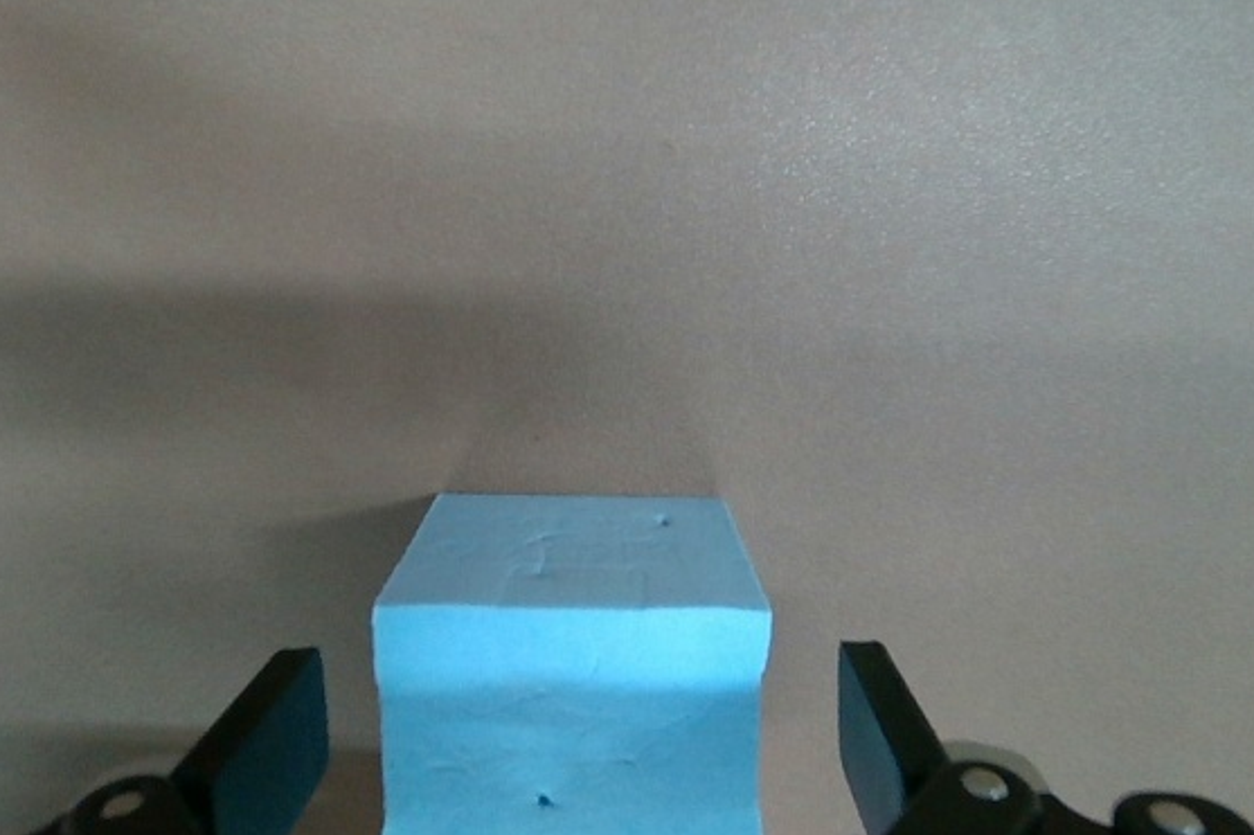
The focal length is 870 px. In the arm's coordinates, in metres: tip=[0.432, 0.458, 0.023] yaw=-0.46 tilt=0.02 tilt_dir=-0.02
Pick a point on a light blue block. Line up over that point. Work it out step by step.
Light blue block: pixel (575, 701)
Where the gripper would land: (583, 660)
Gap right in the picture ≈ 0.000 m
Gap up in the picture ≈ 0.011 m (measured in the arm's xy plane; from this camera angle, the point appears below the landing spot)
Picture right, in the arm's axes = (cos(yaw), sin(yaw)) = (cos(-0.46), sin(-0.46)) = (0.896, -0.444)
Picture up, in the arm's axes = (-sin(yaw), cos(yaw)) = (0.444, 0.896)
Move = gap right × picture right + gap up × picture up = 0.000 × (0.896, -0.444) + 0.011 × (0.444, 0.896) = (0.005, 0.010) m
Target = tip + move = (0.432, 0.458) + (0.005, 0.010) = (0.437, 0.468) m
Distance to move = √(0.005² + 0.010²) = 0.011 m
Lined up already (within 0.02 m)? 0.011 < 0.02, so yes
